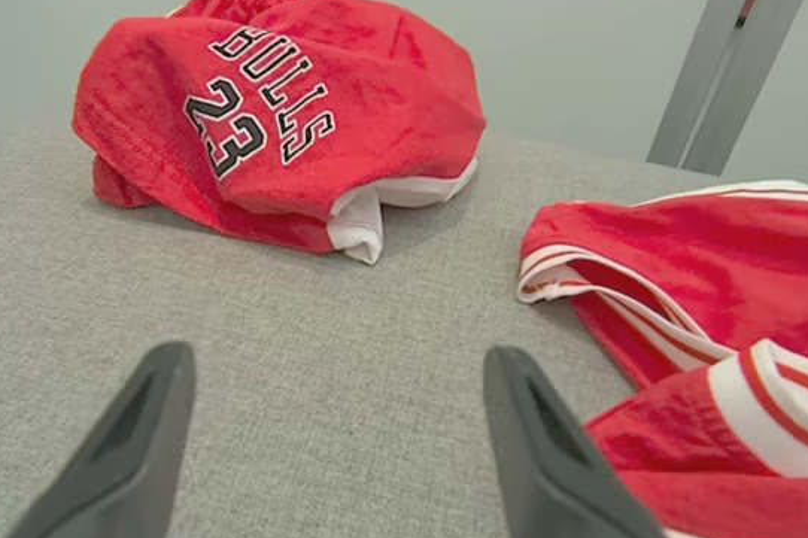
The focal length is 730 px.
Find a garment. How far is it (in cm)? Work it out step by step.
Pixel: (279, 105)
Edge pixels: (90, 59), (475, 161)
Apparent span = √((475 - 90)² + (161 - 59)²) = 398 px
Actual span ≈ 17.0 cm
Depth = focal length · actual span / apparent span = 730 · 17.0 / 398 = 31.2 cm
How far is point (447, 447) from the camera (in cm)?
23.2
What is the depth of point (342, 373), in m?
0.256
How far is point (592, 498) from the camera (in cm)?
7.8
